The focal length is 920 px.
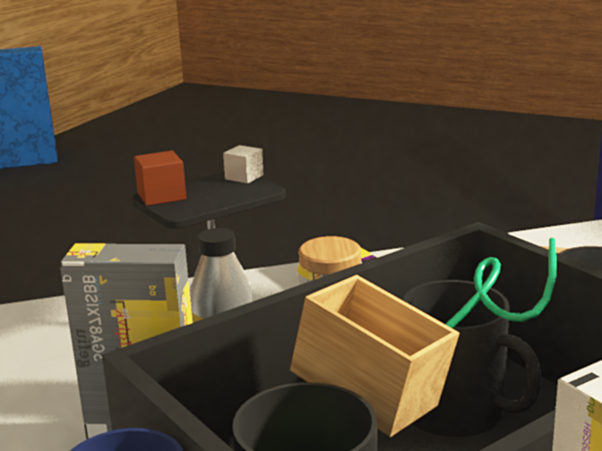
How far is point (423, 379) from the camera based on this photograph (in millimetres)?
628

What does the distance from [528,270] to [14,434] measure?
18.17 inches

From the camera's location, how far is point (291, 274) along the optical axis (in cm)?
104.6

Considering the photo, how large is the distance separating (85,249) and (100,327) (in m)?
0.062

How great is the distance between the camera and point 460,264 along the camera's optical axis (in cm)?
84.0

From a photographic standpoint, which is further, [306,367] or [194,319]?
[194,319]

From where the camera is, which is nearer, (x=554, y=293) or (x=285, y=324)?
(x=285, y=324)

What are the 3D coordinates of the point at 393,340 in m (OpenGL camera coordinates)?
(0.069, -0.085, -0.679)

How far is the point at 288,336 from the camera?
0.739m

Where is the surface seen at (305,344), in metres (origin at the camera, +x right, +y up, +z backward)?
(0.004, -0.086, -0.659)

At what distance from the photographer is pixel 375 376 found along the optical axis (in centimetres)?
62.2

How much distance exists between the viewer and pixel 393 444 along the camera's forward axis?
0.738 meters

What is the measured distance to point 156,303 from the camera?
2.286 ft

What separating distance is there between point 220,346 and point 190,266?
214.5 centimetres

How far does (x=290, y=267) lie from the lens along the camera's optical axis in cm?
106.4

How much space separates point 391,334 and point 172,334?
16.2 cm
